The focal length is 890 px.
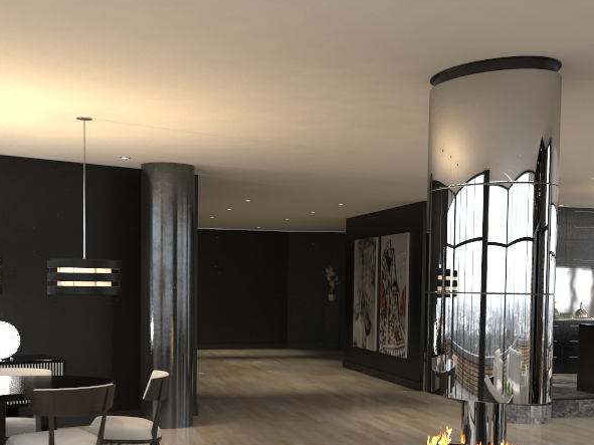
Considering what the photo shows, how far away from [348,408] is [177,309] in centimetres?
279

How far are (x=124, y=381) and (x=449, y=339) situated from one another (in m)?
5.42

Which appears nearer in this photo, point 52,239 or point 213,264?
point 52,239

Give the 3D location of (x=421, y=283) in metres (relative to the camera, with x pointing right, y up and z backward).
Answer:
(1.79, -0.88, -12.66)

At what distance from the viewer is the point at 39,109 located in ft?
21.5

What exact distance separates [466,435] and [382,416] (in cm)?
520

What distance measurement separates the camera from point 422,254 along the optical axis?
1269 cm

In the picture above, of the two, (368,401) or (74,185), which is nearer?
(74,185)

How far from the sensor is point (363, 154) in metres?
8.39

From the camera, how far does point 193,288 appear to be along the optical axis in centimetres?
939

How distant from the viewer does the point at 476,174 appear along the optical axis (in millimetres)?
4849

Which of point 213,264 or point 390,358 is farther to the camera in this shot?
point 213,264

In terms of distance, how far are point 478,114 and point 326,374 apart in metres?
10.5

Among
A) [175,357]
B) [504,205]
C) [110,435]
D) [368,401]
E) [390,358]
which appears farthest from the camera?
[390,358]

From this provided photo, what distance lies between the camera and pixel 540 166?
4741 millimetres

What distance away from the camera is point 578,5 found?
12.9 ft

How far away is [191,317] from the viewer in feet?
30.5

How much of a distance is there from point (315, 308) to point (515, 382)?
52.3ft

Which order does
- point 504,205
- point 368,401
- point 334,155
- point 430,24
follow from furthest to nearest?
1. point 368,401
2. point 334,155
3. point 504,205
4. point 430,24

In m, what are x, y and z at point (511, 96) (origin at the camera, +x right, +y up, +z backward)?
(1.13, 0.66, -4.78)

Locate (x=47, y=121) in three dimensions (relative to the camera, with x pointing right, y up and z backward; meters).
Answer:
(-1.90, 0.76, -7.00)

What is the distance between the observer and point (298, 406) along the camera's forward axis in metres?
10.8

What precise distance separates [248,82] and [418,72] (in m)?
1.05
